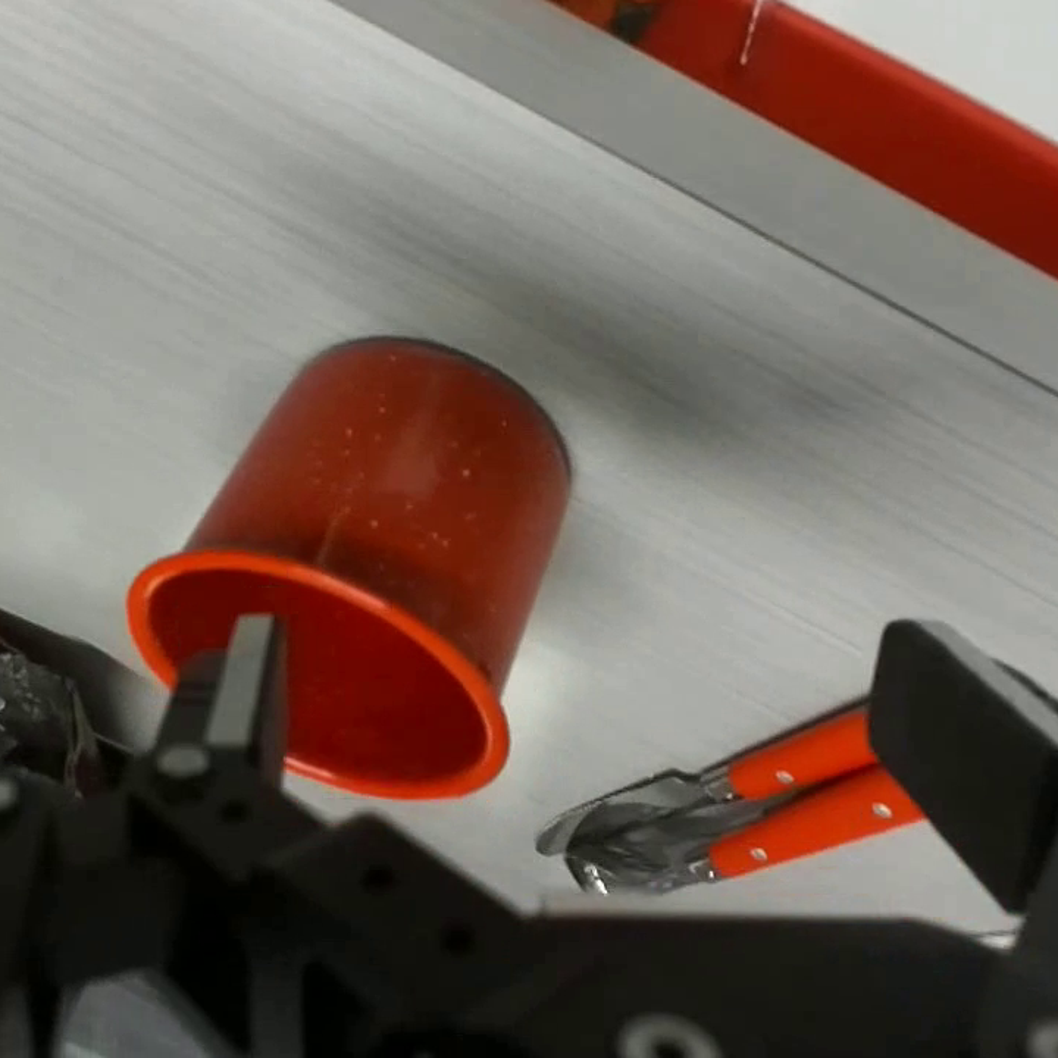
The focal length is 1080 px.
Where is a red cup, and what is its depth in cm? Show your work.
Pixel: (378, 526)
Edge pixels: (238, 462), (515, 653)
Size in pixels = √((515 - 238)² + (653 - 462)²) = 336 px
True size ≈ 7.4 cm
Depth = focal length · true size / size in pixels = 1080 · 7.4 / 336 = 23.8 cm
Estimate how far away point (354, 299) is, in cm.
25.7
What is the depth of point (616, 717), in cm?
34.6
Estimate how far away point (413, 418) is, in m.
0.238
